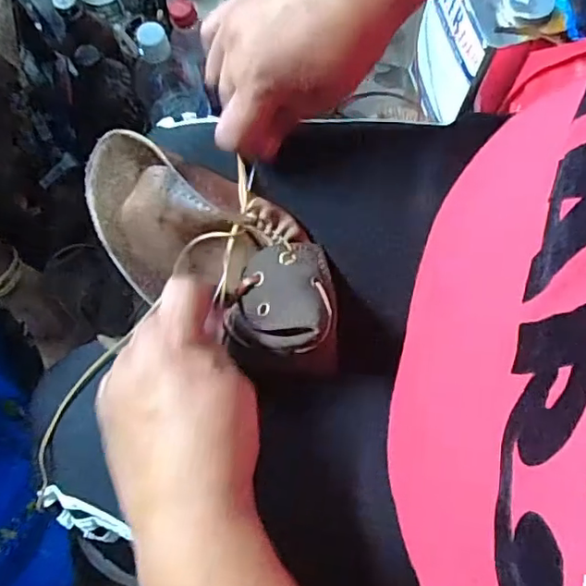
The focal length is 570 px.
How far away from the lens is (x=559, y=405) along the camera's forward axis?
163 mm

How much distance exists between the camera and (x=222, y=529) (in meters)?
0.236

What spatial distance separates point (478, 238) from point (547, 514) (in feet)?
0.457

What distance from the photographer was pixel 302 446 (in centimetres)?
33.4

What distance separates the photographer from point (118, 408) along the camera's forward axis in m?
0.272

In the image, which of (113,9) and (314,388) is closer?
(314,388)

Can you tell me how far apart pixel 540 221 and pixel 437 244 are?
79mm

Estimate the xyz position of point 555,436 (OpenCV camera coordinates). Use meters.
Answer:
(0.073, 0.040, 0.158)

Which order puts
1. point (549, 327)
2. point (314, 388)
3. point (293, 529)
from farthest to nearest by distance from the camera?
1. point (314, 388)
2. point (293, 529)
3. point (549, 327)

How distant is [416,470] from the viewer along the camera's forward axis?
26.4 cm

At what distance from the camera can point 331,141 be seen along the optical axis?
1.173 feet

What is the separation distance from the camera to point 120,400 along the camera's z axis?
270 mm

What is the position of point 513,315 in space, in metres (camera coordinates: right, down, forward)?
(0.083, 0.009, 0.215)

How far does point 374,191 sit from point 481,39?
36.4 centimetres

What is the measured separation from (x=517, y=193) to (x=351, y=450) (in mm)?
179

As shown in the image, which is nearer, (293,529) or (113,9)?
(293,529)

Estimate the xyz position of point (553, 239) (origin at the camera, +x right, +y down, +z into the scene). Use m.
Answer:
(0.090, -0.018, 0.198)

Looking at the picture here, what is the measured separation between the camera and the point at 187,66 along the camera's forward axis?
67.1cm

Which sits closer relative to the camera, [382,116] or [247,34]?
[247,34]

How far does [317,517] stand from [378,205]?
189 mm

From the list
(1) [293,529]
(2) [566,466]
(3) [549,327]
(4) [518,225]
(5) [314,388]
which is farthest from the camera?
(5) [314,388]

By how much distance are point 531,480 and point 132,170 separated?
276 millimetres

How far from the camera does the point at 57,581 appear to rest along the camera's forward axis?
2.087 feet
